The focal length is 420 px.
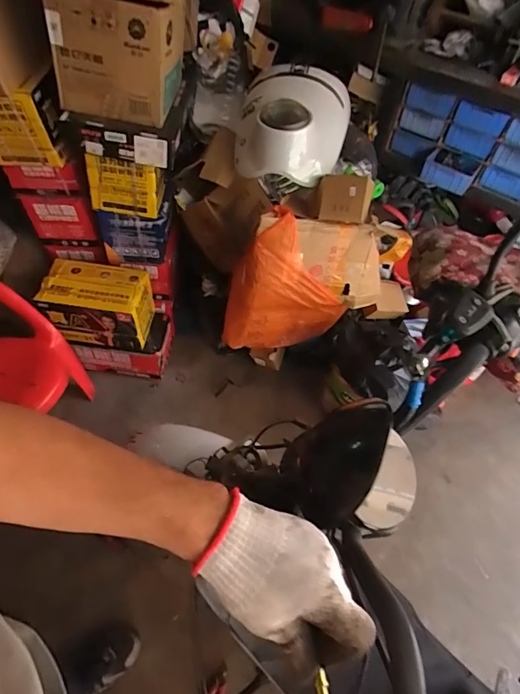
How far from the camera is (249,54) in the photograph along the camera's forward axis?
1.834m

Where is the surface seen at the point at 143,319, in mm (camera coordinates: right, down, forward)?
(-409, -97, 1475)

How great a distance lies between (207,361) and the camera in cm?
175.7

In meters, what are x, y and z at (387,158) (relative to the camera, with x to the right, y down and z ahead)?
(0.651, -0.967, 2.150)

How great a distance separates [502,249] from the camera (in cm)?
42.6

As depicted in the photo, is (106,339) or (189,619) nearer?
(189,619)

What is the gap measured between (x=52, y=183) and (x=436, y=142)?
166.7 cm

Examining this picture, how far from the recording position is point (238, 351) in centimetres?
177.7

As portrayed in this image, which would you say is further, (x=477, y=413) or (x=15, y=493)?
(x=477, y=413)

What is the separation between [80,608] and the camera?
1145 millimetres

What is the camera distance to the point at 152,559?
1.161 m

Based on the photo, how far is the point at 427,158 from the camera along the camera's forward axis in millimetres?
1965

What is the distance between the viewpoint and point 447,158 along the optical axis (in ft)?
6.388

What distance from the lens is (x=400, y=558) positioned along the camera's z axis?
1.313 m

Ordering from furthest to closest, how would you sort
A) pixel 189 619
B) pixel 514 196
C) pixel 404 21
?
pixel 514 196 > pixel 404 21 > pixel 189 619

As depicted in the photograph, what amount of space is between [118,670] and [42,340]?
965mm

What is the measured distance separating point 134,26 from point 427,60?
1.347 meters

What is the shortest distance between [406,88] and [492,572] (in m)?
1.918

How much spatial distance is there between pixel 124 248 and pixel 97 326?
0.281 meters

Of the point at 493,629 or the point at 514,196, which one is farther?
the point at 514,196

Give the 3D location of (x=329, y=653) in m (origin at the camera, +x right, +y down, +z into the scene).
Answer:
(0.050, 0.219, 0.301)

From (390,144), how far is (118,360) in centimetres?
165.4

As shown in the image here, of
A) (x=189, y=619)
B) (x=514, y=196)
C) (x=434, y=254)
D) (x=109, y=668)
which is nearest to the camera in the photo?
(x=434, y=254)
